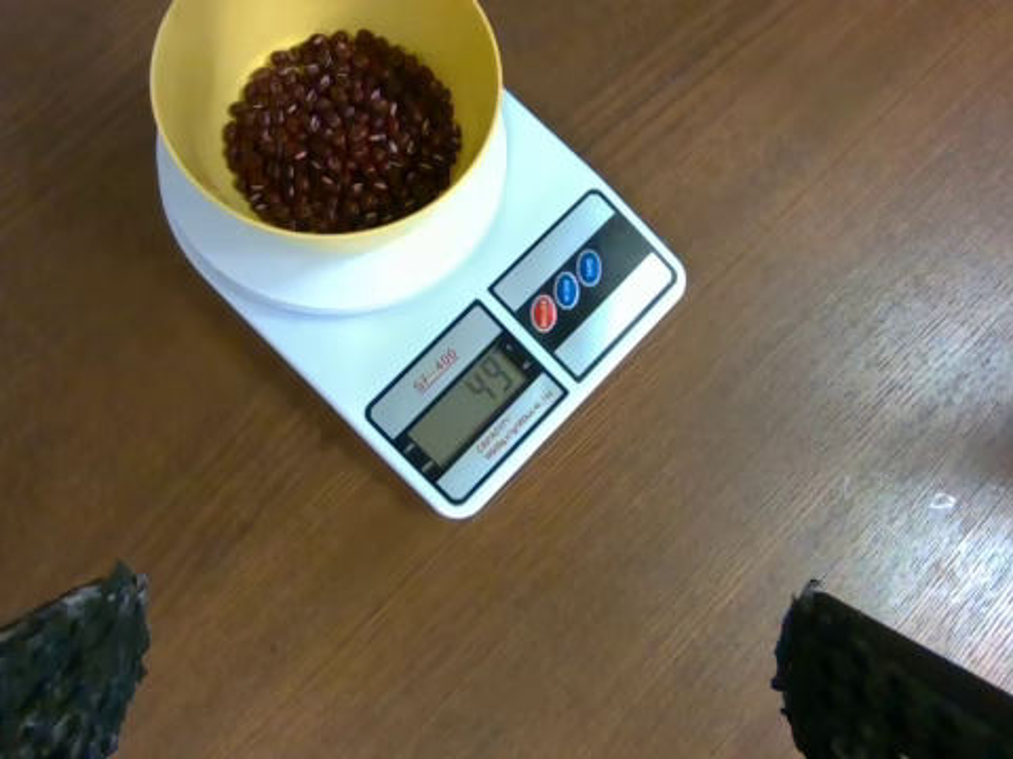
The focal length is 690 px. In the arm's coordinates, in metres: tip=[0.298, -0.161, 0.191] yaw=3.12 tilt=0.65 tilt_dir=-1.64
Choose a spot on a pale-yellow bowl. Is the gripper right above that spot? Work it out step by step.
Pale-yellow bowl: pixel (222, 34)
Spot straight below the gripper: (452, 553)
Offset right in the picture ≈ -0.089 m
Offset up in the picture ≈ 0.191 m
Picture right, in the arm's axes = (cos(yaw), sin(yaw)) = (cos(3.12), sin(3.12)) = (-1.000, 0.022)
Picture up, in the arm's axes = (-sin(yaw), cos(yaw)) = (-0.022, -1.000)
Move = offset right * picture right + offset up * picture up = -0.089 * (-1.000, 0.022) + 0.191 * (-0.022, -1.000) = (0.085, -0.193) m
Goal = tip + move = (0.298, -0.161) + (0.085, -0.193) = (0.383, -0.354) m
Distance to move = sqrt(0.085^2 + (-0.193)^2) = 0.211 m
Lined up (within 0.02 m)? 0.211 >= 0.02, so no
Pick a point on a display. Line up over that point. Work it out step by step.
Display: pixel (488, 382)
Spot straight below the gripper: (452, 553)
Offset right in the picture ≈ 0.014 m
Offset up in the picture ≈ 0.070 m
Picture right, in the arm's axes = (cos(yaw), sin(yaw)) = (cos(3.12), sin(3.12)) = (-1.000, 0.022)
Picture up, in the arm's axes = (-sin(yaw), cos(yaw)) = (-0.022, -1.000)
Move = offset right * picture right + offset up * picture up = 0.014 * (-1.000, 0.022) + 0.070 * (-0.022, -1.000) = (-0.016, -0.070) m
Goal = tip + move = (0.298, -0.161) + (-0.016, -0.070) = (0.282, -0.231) m
Distance to move = sqrt((-0.016)^2 + (-0.070)^2) = 0.072 m
Already lined up (within 0.02 m)? 0.072 >= 0.02, so no
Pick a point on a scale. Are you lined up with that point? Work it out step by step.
Scale: pixel (456, 334)
Spot straight below the gripper: (452, 553)
Offset right in the picture ≈ 0.001 m
Offset up in the picture ≈ 0.090 m
Picture right, in the arm's axes = (cos(yaw), sin(yaw)) = (cos(3.12), sin(3.12)) = (-1.000, 0.022)
Picture up, in the arm's axes = (-sin(yaw), cos(yaw)) = (-0.022, -1.000)
Move = offset right * picture right + offset up * picture up = 0.001 * (-1.000, 0.022) + 0.090 * (-0.022, -1.000) = (-0.003, -0.090) m
Goal = tip + move = (0.298, -0.161) + (-0.003, -0.090) = (0.295, -0.251) m
Distance to move = sqrt((-0.003)^2 + (-0.090)^2) = 0.090 m
Lined up (within 0.02 m)? 0.090 >= 0.02, so no
